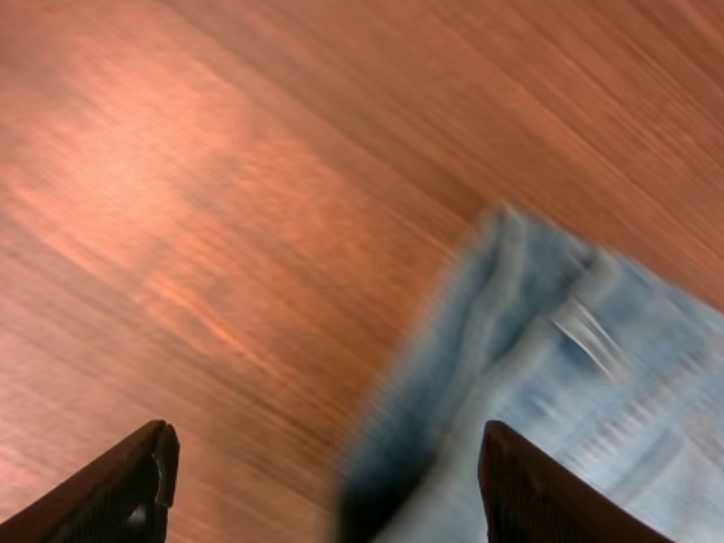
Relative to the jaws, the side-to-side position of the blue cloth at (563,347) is 0.122 m right.
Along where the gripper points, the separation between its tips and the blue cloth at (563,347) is 0.142 m.
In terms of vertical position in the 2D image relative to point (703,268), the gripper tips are further down.
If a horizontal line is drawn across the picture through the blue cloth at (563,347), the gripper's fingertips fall below it.
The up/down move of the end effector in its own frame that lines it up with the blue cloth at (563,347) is 0.076 m down.
